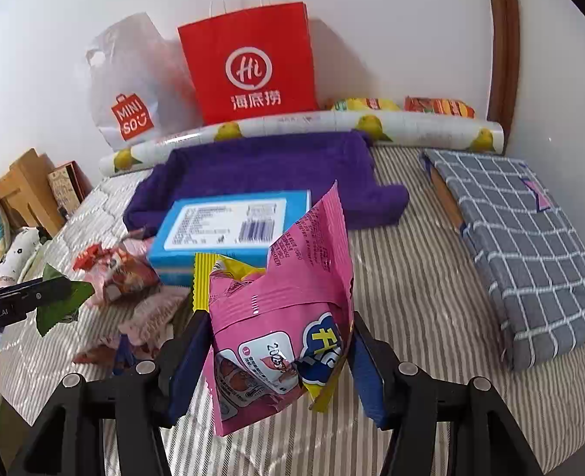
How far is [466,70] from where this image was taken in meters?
0.44

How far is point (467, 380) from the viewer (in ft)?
0.54

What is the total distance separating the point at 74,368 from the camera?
0.637ft

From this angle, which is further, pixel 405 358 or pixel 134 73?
pixel 134 73

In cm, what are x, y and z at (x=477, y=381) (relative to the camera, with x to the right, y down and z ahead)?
(5.9, 4.4, 5.9)

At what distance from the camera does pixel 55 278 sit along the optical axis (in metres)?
0.16

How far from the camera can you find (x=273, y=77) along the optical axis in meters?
0.41

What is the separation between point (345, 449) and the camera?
146mm

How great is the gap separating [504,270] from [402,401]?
0.730 ft

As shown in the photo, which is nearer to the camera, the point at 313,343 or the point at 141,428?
the point at 141,428

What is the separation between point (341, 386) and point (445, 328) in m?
0.11

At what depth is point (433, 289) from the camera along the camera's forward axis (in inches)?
9.31

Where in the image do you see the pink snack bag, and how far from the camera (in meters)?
(285,321), 0.085 meters

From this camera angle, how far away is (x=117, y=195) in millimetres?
447

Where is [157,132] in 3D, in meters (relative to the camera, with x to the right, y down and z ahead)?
(-0.269, -0.216, 0.460)

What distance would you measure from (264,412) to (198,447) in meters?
0.12

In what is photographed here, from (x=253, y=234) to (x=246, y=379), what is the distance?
15.1 centimetres

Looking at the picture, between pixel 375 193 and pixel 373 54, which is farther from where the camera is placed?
pixel 373 54
